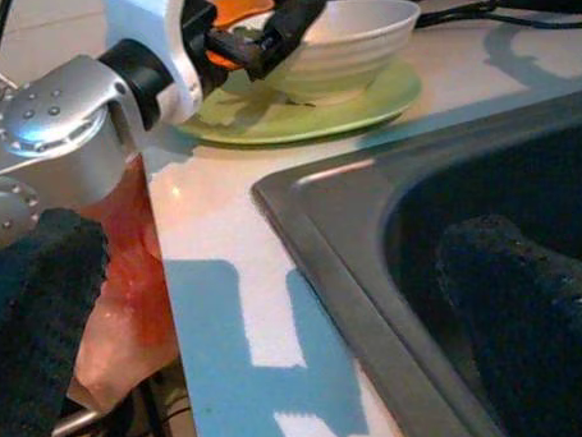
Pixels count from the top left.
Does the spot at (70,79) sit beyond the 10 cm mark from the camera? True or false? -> True
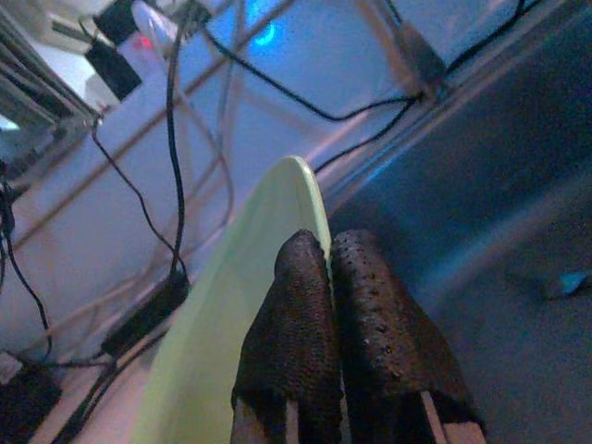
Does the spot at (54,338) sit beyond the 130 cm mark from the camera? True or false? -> False
